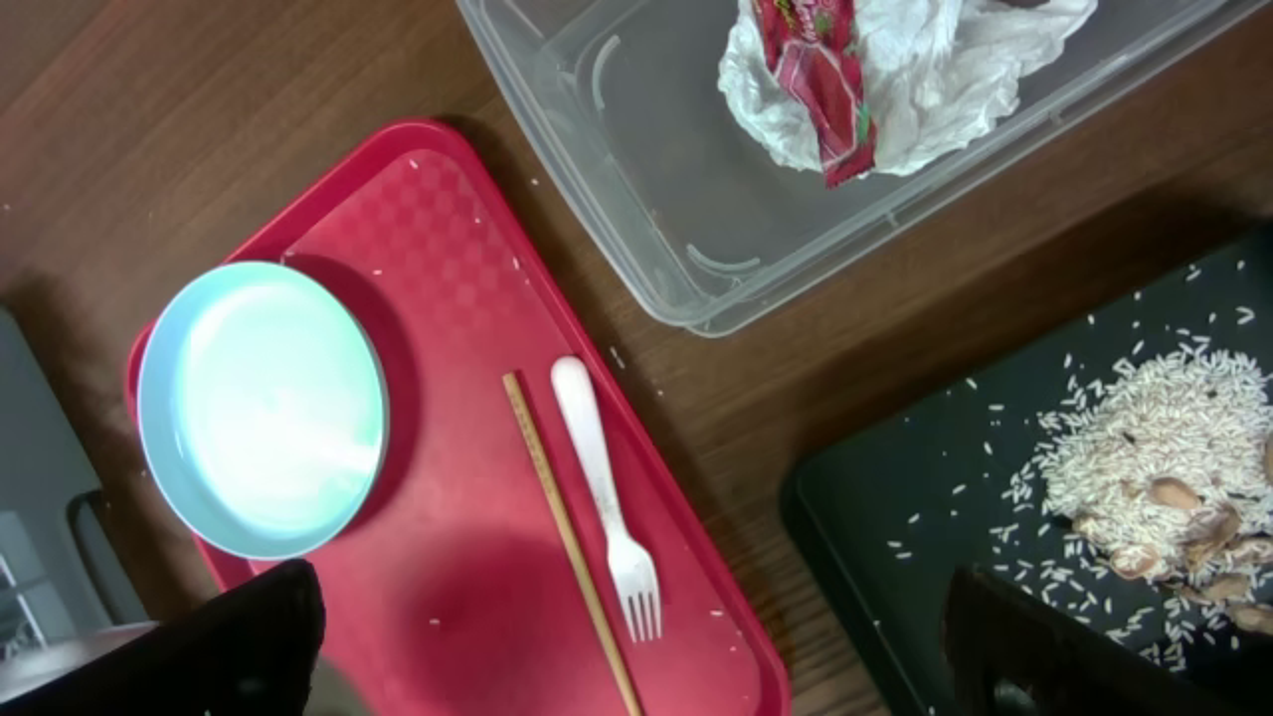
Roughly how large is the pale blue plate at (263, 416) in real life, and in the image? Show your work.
Physical size ≈ 18.5 cm
Opposite edges: (262, 263), (262, 557)
Size in the image = 557 − 263 = 294 px
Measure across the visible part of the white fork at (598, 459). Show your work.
Physical size ≈ 16.5 cm
Opposite edges: (566, 356), (653, 637)
Size in the image = √((653 − 566)² + (637 − 356)²) = 294 px
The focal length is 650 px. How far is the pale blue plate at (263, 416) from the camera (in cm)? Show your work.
Distance from the camera = focal length × physical size ÷ size in the image = 650 × 18.5 ÷ 294 = 40.9 cm
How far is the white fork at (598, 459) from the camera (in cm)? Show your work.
Distance from the camera = focal length × physical size ÷ size in the image = 650 × 16.5 ÷ 294 = 36.5 cm
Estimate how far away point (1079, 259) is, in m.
0.309
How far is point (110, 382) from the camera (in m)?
0.452
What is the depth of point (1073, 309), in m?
0.310
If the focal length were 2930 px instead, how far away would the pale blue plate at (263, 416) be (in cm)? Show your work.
Distance from the camera = focal length × physical size ÷ size in the image = 2930 × 18.5 ÷ 294 = 184.4 cm
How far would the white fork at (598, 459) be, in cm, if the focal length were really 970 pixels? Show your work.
Distance from the camera = focal length × physical size ÷ size in the image = 970 × 16.5 ÷ 294 = 54.4 cm
